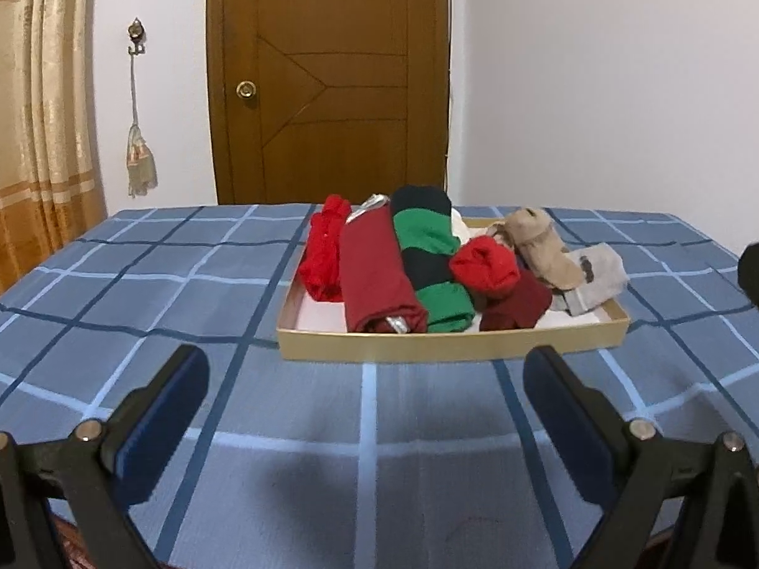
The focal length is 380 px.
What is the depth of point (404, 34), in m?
1.274
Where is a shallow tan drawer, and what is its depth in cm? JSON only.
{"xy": [450, 347], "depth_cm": 27.9}
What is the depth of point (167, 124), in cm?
112.9
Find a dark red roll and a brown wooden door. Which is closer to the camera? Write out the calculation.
Dark red roll: at (379, 282), depth ~ 29.5 cm
Brown wooden door: at (332, 33), depth ~ 119.6 cm
Compare the depths: 29.5 < 119.6
Answer: dark red roll
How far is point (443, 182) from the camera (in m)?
1.562
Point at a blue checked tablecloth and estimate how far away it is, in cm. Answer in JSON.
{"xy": [127, 313], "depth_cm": 33.5}
